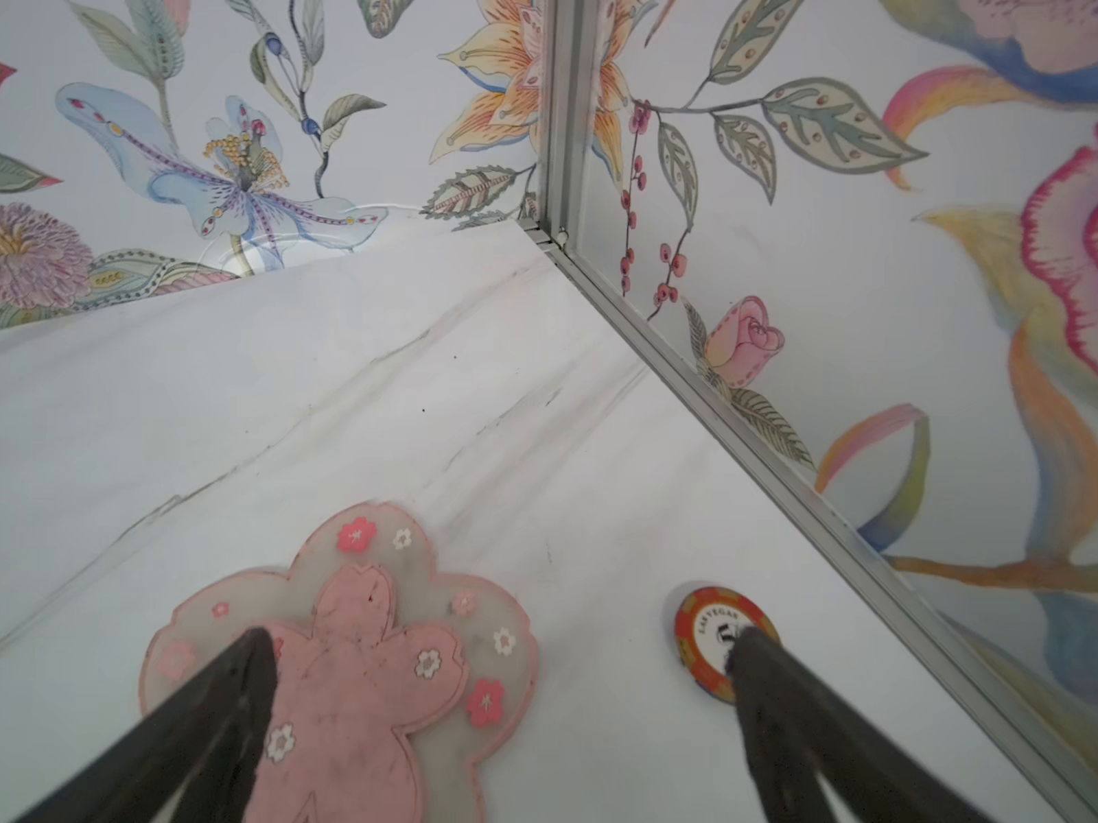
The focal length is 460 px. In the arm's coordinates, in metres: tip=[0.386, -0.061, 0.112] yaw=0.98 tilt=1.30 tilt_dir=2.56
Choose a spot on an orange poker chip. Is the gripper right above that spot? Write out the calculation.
Orange poker chip: at (708, 635)
Spot straight below the gripper: (502, 770)
Gap right in the image ~ 0.082 m
Gap up in the image ~ 0.038 m
Image right, in the arm's axes = (cos(yaw), sin(yaw)) = (cos(0.98), sin(0.98)) = (0.557, 0.830)
Image up, in the arm's axes = (-sin(yaw), cos(yaw)) = (-0.830, 0.557)
Move = gap right * image right + gap up * image up = 0.082 * (0.557, 0.830) + 0.038 * (-0.830, 0.557) = (0.014, 0.089) m
Goal = tip + move = (0.386, -0.061) + (0.014, 0.089) = (0.400, 0.028) m
Distance to move = sqrt(0.014**2 + 0.089**2) = 0.090 m
Lined up (within 0.02 m)? 0.090 >= 0.02, so no
